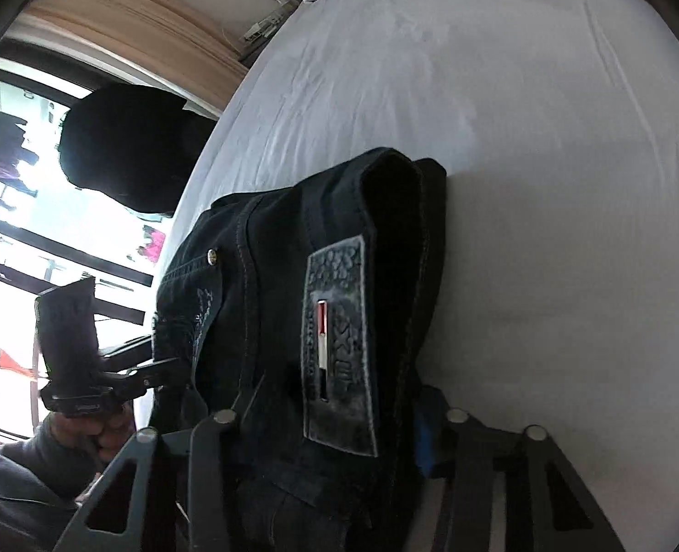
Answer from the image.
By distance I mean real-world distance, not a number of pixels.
The straight-line distance between the spot at <519, 83> and the spot at <328, 74> is 0.24 m.
The straight-line distance between the spot at <283, 70> and the spot at <174, 192> is 0.75 m.
The straight-line distance between the spot at <122, 149> and the spot at <540, 186> is 1.21 m.
